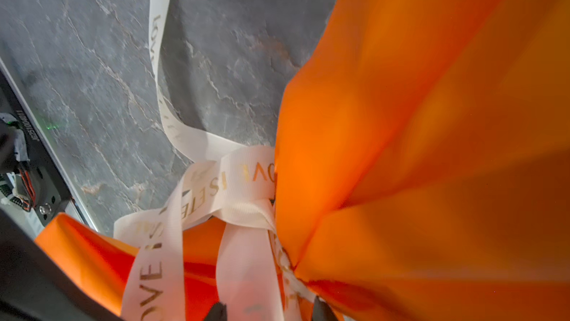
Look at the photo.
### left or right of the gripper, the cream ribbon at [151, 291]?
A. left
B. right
A.

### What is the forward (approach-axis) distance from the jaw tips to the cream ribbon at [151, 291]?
1.0 cm

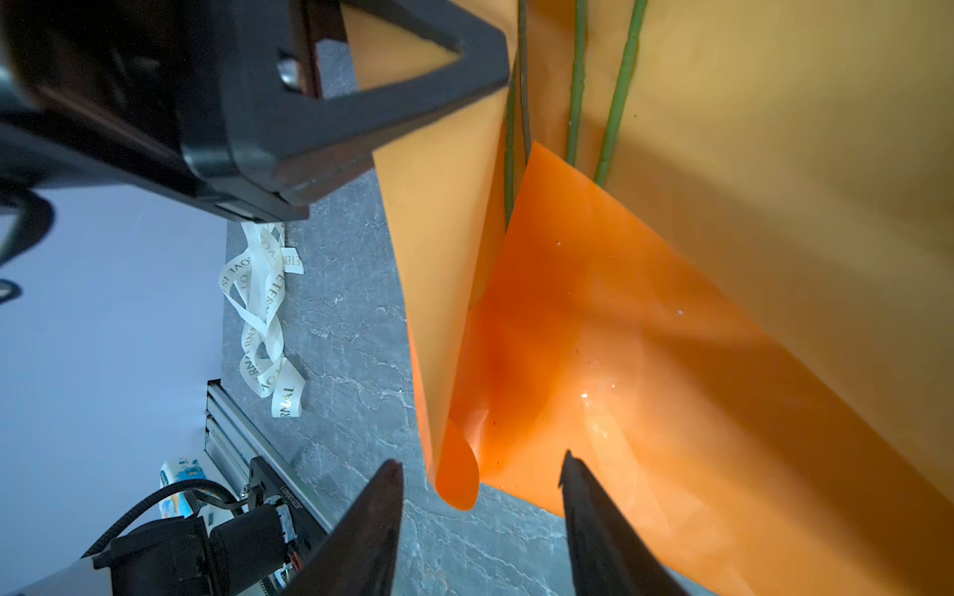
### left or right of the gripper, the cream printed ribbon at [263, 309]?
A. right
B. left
B.

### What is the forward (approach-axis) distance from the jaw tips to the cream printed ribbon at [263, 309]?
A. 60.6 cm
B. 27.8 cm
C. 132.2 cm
B.

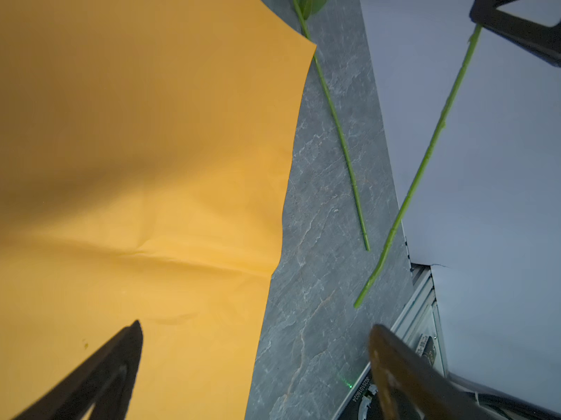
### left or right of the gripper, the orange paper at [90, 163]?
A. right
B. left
B.

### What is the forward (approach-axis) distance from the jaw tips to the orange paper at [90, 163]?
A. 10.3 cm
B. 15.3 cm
A.

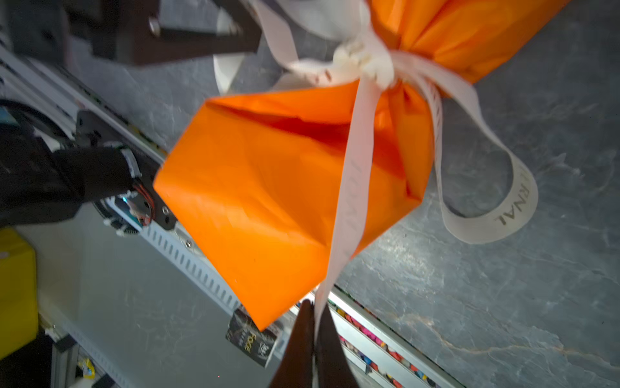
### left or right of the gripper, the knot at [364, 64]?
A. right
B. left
A.

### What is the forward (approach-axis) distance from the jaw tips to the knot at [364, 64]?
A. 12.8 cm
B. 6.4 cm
B.

